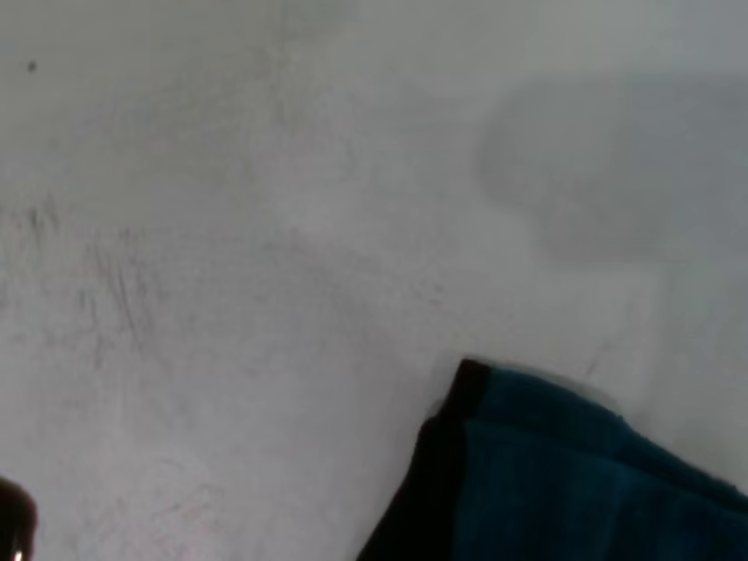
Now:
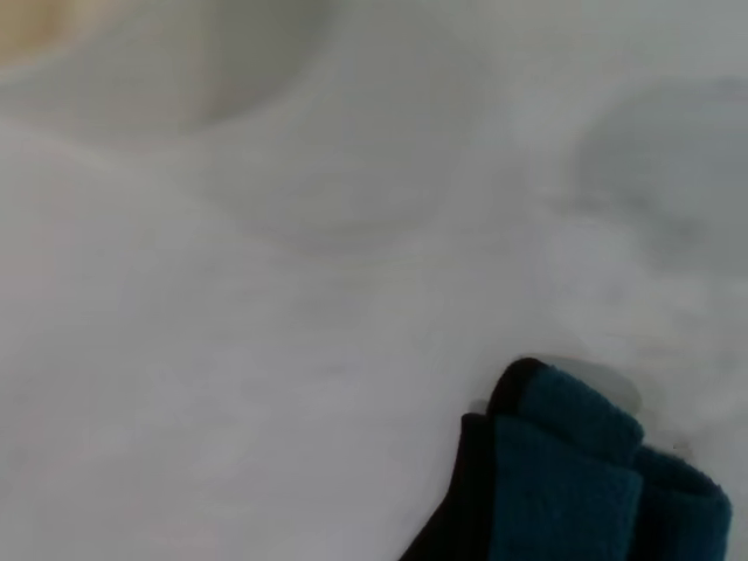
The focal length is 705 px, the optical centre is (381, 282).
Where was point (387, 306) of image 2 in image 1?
out of view
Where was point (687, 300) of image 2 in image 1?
[86, 279]
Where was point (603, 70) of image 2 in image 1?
out of view
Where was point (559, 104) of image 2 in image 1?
out of view
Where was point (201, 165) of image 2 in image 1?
out of view
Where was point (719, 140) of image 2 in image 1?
[53, 116]
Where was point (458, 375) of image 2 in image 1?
out of view
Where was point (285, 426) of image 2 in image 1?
out of view
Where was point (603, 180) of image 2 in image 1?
out of view
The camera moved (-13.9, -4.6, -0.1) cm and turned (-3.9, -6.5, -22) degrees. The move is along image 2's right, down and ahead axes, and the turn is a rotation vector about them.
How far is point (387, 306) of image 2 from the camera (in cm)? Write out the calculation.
Match in image 1: out of view, so can't triangulate
Depth by eye: about 21.4 cm
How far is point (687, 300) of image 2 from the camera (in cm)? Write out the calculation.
Match in image 1: (86, 279)
Lens distortion: small
Without the rotation = (86, 279) rotated by (3.9, 6.5, 22) degrees = (203, 141)
Shift in x = 203 - 687 = -484 px
Pixels from centre = 203 - 381 = -178 px
Depth = (focal length * move right - pixels from centre * move ahead) / shift = (705 * (-13.9) - (-178) * (-0.1)) / (-484) = (-9799.5 - 17.8) / (-484) = -9817.3 / (-484) = 20.3 cm
